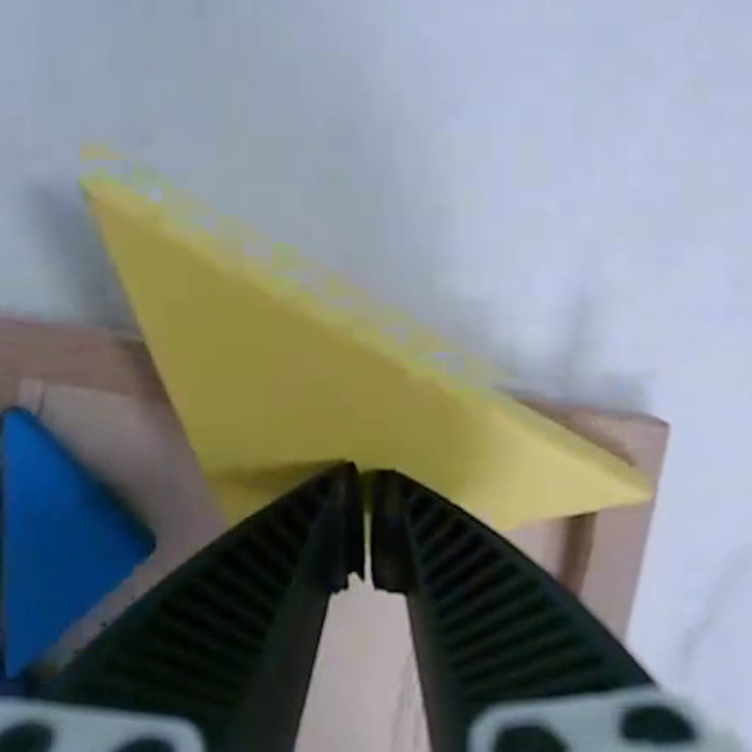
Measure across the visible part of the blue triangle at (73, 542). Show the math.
Real span ≈ 2.9 cm
Edge pixels: (1, 543), (152, 541)
Span in the image = √((152 - 1)² + (543 - 541)²) = 151 px
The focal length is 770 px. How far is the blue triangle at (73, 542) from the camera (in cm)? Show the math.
Depth = focal length × real span / span in the image = 770 × 2.9 / 151 = 14.8 cm
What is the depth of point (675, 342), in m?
0.153
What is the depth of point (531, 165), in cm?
14.8
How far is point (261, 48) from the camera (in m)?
0.145
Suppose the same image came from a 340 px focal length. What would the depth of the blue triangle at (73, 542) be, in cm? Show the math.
Depth = focal length × real span / span in the image = 340 × 2.9 / 151 = 6.5 cm
